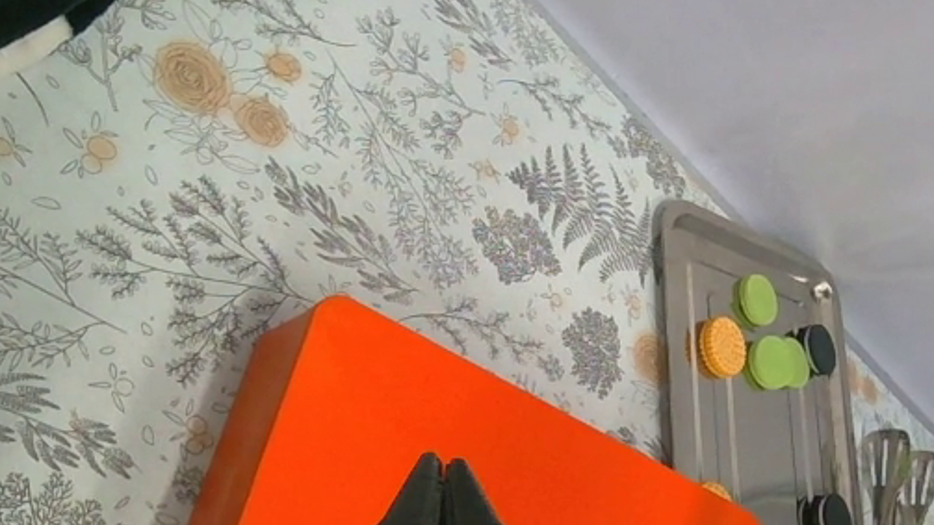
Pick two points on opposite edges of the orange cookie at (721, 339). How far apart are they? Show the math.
Physical size ≈ 4.8 cm
Opposite edges: (721, 318), (721, 377)
Size in the image = 377 - 318 = 59 px
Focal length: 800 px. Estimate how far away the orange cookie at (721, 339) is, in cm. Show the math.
Depth = focal length * physical size / size in the image = 800 * 4.8 / 59 = 65.1 cm
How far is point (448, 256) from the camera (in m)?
0.487
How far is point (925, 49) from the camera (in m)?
0.536
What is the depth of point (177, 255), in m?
0.383
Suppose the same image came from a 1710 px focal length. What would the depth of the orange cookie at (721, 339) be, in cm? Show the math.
Depth = focal length * physical size / size in the image = 1710 * 4.8 / 59 = 139.1 cm
